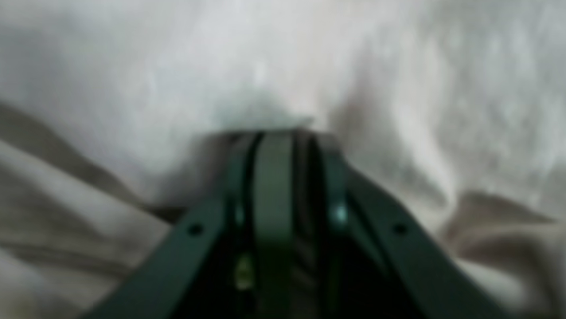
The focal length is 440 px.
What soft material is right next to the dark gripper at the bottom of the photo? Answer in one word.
Fabric
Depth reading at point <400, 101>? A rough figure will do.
4 inches
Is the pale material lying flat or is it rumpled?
Rumpled, with folds
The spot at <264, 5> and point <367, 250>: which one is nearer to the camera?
point <367, 250>
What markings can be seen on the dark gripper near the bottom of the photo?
It has a few small, blurry light spots on it.
